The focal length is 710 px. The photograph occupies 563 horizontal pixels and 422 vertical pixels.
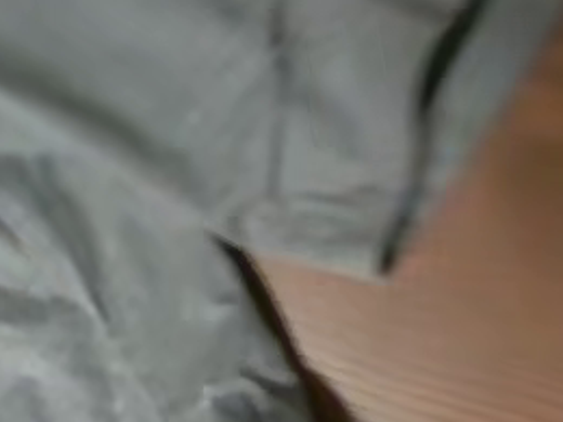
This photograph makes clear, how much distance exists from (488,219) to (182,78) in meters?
0.117

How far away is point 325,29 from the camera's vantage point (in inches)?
9.77

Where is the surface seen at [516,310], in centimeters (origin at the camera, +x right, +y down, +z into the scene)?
(7.9, 3.4, 23.3)

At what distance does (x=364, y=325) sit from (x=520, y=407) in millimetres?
59

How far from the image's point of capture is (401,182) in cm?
24.1

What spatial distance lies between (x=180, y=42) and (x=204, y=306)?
0.094m

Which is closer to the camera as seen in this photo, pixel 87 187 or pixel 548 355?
pixel 548 355

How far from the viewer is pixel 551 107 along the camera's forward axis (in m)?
0.235

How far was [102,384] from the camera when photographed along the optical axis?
25.3 centimetres

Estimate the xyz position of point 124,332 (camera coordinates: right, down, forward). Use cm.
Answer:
(-5.6, 4.4, 25.3)

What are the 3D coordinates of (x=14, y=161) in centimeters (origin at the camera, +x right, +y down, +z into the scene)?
(-9.8, -1.8, 26.3)

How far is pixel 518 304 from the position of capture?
0.233m

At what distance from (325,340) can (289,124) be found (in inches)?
3.01

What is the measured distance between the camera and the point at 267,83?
250mm

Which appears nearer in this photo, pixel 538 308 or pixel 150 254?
pixel 538 308

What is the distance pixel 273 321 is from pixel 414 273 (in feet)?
0.169

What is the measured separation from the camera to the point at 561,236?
232mm

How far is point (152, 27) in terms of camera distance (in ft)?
0.845

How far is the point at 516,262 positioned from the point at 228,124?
110mm

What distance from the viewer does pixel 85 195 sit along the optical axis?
0.845 ft
